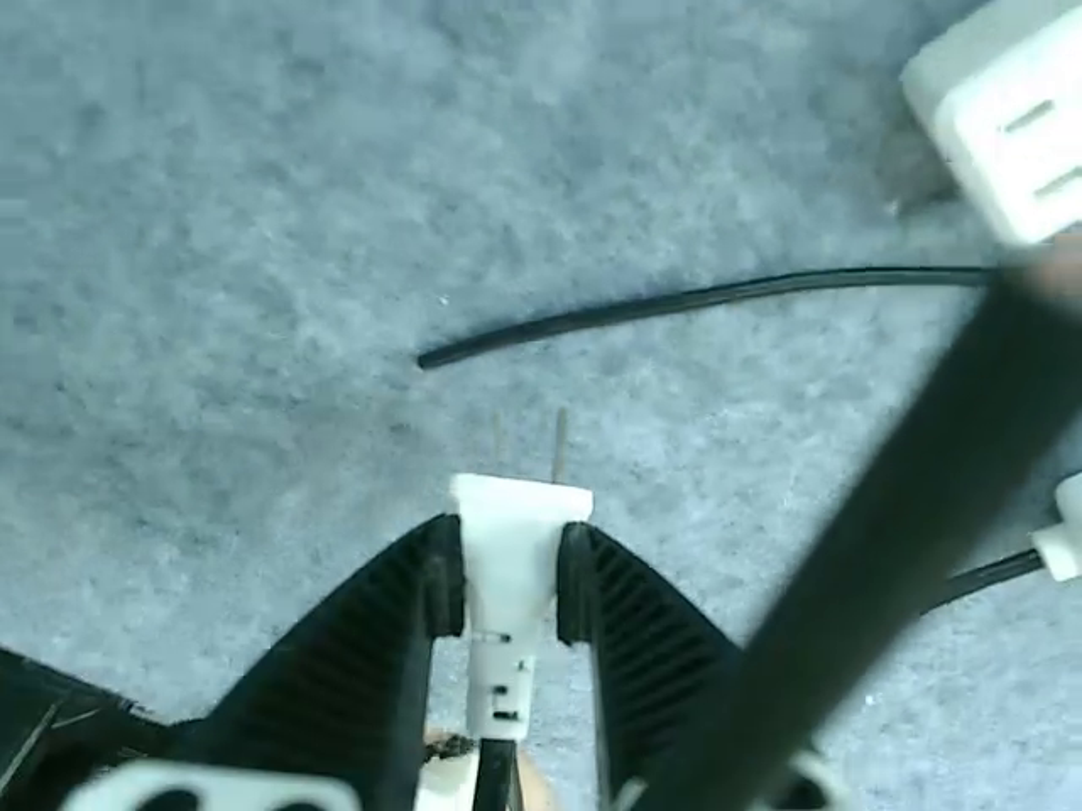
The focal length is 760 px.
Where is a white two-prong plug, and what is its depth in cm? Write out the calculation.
Location: (514, 502)
Edges: (494, 738), (523, 481)
Apparent span = √((523 - 494)² + (738 - 481)²) = 259 px
Physical span ≈ 4.3 cm
Distance from the camera = focal length × physical span / apparent span = 760 × 4.3 / 259 = 12.6 cm
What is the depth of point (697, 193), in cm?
12.9
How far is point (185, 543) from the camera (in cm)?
18.9
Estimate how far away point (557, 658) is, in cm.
20.5
